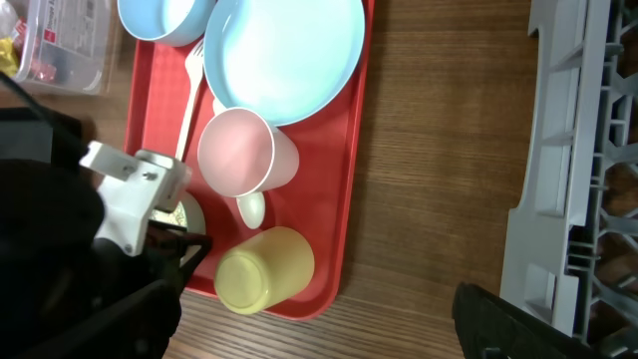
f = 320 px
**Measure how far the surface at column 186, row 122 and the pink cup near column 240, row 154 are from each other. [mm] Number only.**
110

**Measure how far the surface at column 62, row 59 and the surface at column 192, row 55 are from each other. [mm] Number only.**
168

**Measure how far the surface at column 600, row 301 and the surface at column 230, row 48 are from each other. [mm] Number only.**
430

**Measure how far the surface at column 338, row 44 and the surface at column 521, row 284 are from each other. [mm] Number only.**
271

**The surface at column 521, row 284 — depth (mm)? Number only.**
239

